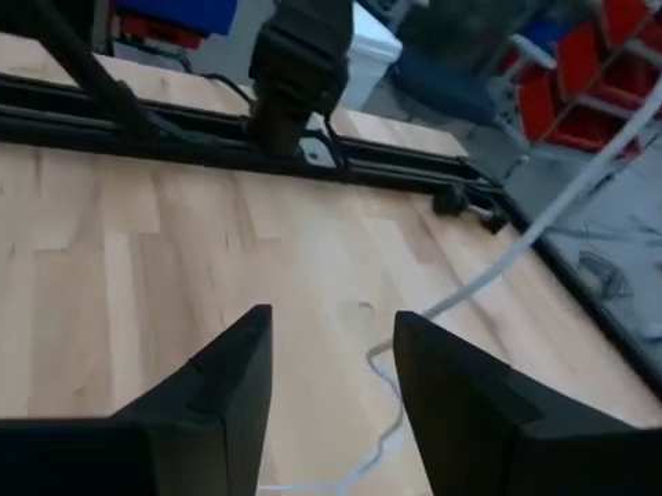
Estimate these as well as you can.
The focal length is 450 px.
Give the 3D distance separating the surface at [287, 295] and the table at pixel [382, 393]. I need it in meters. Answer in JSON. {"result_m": 0.106}
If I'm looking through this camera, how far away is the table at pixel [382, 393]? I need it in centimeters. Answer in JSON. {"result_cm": 34.0}
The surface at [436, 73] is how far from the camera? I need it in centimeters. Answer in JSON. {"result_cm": 200.0}
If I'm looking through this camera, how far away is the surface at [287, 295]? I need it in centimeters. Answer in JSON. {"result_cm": 36.5}
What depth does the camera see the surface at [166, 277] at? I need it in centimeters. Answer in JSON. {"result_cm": 32.3}
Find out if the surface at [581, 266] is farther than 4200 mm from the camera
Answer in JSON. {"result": false}
